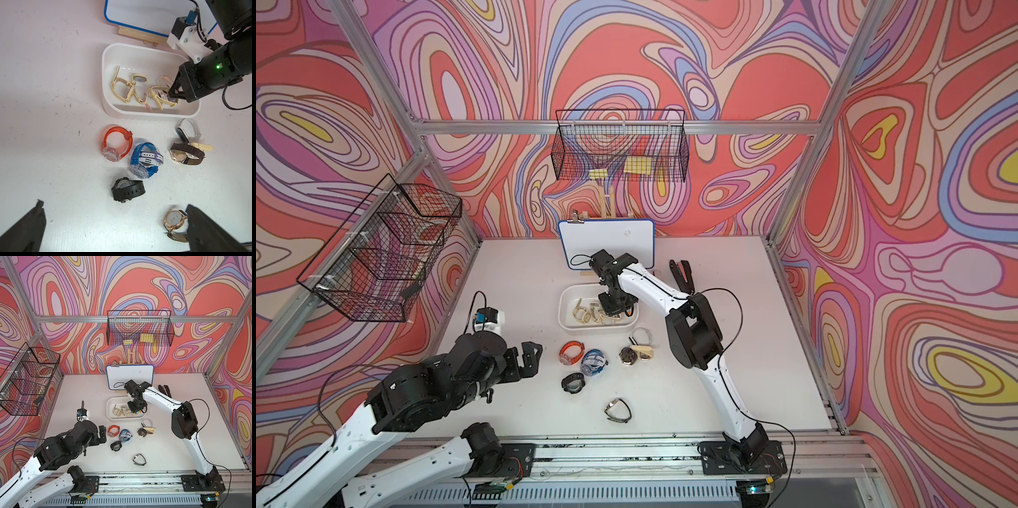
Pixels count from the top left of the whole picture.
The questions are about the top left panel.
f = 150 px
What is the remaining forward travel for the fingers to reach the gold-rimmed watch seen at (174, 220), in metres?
0.135 m.
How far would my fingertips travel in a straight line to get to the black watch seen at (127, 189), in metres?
That's about 0.184 m.
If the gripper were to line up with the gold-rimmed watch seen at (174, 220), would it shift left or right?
Right, as far as I can tell.
